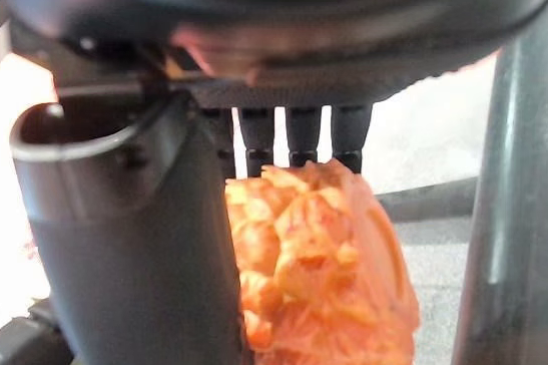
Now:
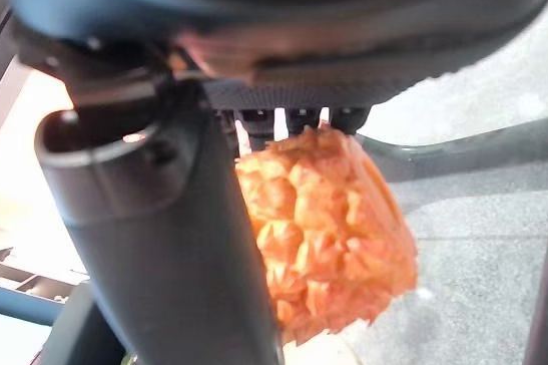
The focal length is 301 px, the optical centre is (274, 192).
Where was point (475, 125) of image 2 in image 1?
[412, 179]
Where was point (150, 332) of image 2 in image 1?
on the gripper
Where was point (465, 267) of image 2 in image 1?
hidden
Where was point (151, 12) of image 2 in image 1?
on the gripper
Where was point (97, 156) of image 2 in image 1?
moved
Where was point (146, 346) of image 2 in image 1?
on the gripper
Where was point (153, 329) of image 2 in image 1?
on the gripper
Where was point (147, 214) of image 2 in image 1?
on the gripper
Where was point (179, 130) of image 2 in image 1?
on the gripper
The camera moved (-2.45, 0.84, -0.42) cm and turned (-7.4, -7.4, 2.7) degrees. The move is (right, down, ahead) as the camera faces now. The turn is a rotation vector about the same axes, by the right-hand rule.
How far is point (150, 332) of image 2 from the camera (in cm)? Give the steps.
In image 1: it moves with the camera, so can't triangulate
Depth ≈ 5.6 cm
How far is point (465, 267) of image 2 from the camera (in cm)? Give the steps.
In image 1: hidden, so can't triangulate
Depth ≈ 52.3 cm
